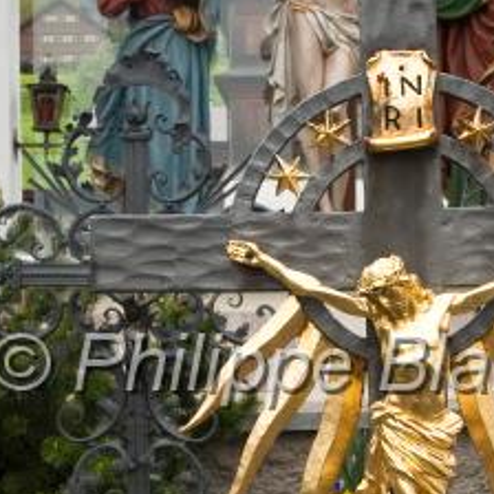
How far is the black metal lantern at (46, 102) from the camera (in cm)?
859.4
